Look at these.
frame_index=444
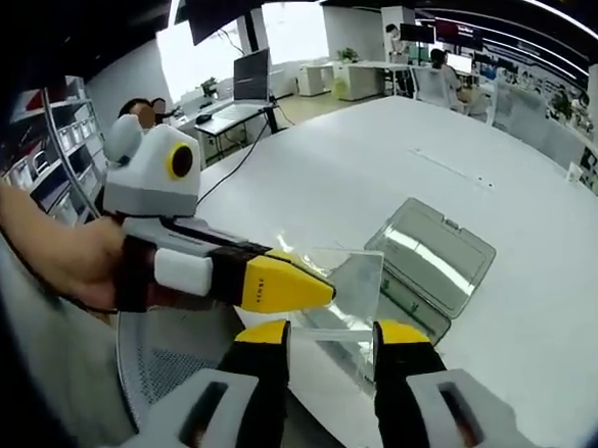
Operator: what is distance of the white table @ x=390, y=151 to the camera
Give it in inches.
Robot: 21.7 inches
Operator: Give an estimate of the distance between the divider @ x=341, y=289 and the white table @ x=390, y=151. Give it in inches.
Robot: 21.6 inches
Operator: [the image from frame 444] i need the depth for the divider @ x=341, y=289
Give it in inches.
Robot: 4.7 inches
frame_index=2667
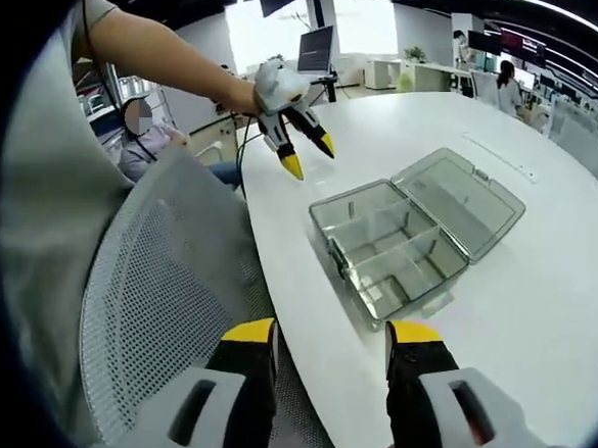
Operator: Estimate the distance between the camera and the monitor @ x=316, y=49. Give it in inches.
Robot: 28.6 inches
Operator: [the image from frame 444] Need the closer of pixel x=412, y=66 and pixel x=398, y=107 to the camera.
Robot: pixel x=398, y=107
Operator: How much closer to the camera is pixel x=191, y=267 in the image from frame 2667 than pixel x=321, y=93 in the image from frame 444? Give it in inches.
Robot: 154.6 inches
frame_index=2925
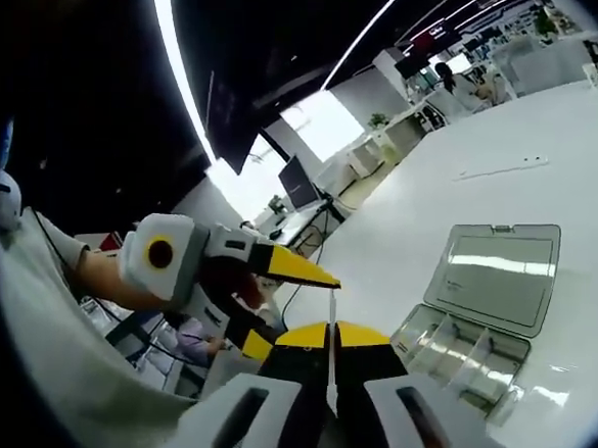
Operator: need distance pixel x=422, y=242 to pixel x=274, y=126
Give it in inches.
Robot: 182.2 inches
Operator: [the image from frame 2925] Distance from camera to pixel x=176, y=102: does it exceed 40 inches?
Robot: yep
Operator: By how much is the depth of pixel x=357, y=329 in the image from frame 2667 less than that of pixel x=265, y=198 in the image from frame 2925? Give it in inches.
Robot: 159.2 inches
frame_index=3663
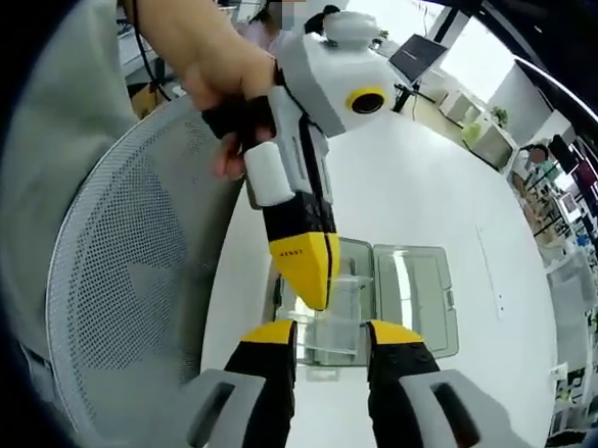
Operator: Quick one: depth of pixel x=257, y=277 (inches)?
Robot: 10.8 inches
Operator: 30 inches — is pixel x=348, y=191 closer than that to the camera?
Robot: yep
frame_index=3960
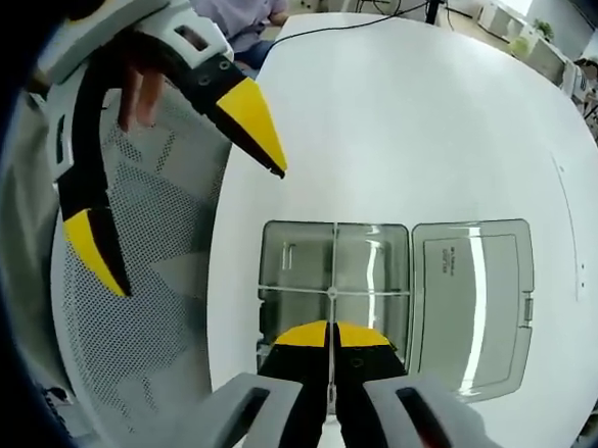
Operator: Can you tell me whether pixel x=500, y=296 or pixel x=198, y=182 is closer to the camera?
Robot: pixel x=500, y=296
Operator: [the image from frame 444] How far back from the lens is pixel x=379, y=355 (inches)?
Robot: 2.8 inches
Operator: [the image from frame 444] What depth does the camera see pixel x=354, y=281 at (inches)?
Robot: 4.7 inches
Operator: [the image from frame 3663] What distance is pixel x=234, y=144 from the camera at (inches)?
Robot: 5.9 inches
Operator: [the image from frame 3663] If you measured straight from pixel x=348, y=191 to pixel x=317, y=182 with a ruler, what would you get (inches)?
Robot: 10.3 inches
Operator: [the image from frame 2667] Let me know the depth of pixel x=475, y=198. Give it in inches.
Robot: 8.0 inches
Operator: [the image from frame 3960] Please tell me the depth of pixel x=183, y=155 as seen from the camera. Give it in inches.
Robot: 8.8 inches
